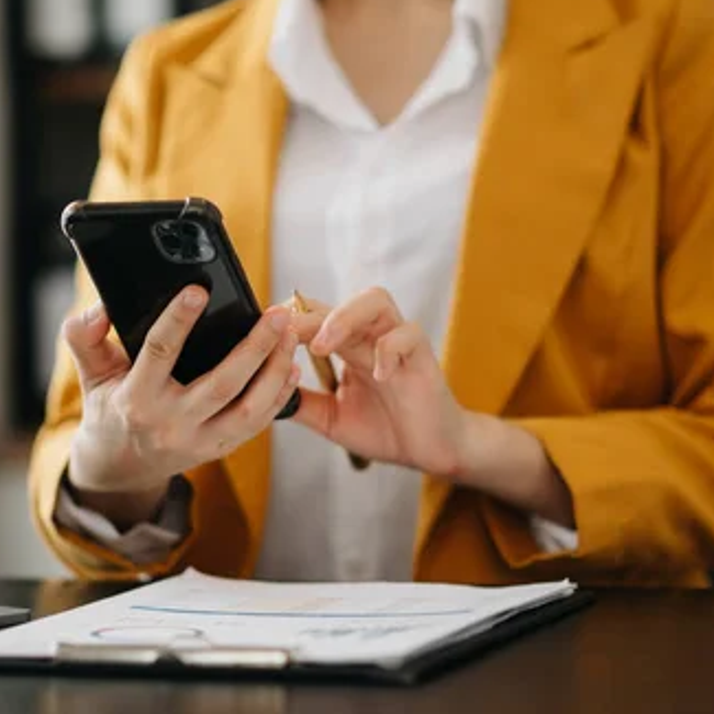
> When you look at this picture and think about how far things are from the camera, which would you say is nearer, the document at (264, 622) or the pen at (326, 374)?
The document.
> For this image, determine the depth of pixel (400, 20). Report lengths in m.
Approximately 1.90 m.
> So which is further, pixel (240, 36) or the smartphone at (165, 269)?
Pixel (240, 36).
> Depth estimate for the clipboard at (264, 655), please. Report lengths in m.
Approximately 1.18 m.
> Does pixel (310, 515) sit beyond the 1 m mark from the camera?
Yes.
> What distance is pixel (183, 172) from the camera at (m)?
Approximately 1.86 m.
